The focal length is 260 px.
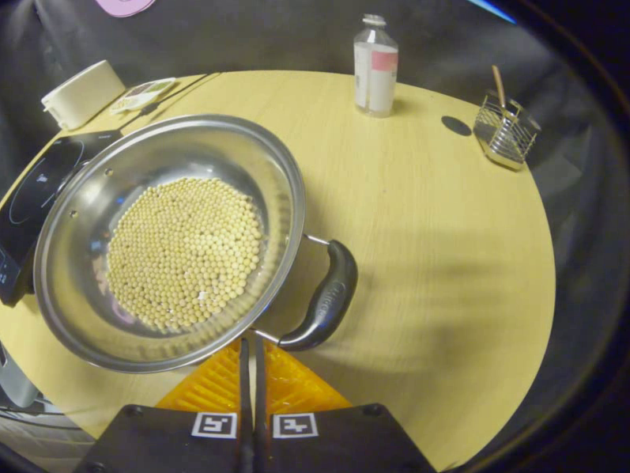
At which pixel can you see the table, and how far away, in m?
(442,210), 0.258 m

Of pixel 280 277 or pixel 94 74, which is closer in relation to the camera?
pixel 280 277

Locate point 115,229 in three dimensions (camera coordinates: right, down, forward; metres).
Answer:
(-0.208, -0.009, 0.205)

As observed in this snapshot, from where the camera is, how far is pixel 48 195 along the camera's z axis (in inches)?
6.89

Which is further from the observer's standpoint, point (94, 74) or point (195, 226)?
point (94, 74)

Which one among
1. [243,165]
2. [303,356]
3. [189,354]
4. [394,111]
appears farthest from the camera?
[394,111]

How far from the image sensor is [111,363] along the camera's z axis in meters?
0.102

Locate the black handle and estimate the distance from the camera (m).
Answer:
(322,297), 0.141 m

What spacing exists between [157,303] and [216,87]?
1.517 ft

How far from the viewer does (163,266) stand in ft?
0.641

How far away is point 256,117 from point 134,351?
1.190ft

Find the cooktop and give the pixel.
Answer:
(33, 210)

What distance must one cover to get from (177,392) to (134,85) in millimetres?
779

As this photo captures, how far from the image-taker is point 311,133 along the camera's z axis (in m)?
0.313

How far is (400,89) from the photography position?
1.367 feet

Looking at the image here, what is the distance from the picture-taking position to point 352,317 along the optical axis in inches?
7.67

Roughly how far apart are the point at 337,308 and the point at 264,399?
0.234ft

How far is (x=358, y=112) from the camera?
35.0 cm

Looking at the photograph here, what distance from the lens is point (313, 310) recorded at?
13.9 centimetres

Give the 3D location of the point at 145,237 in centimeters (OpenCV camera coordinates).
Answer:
(-16.3, 0.1, 20.5)
